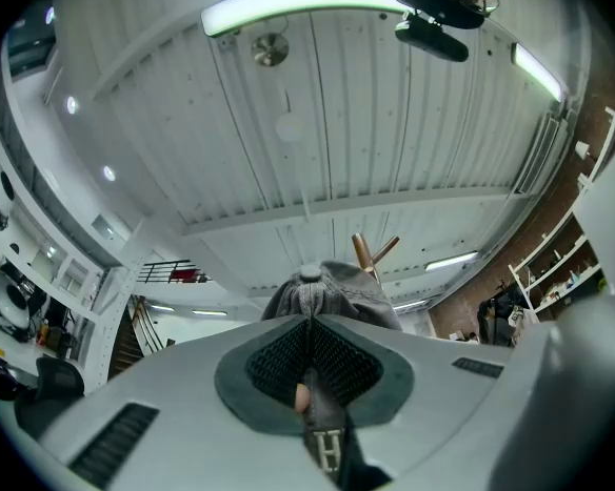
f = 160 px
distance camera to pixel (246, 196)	1.6 m.
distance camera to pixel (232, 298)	3.6 m.
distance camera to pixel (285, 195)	1.6 m.
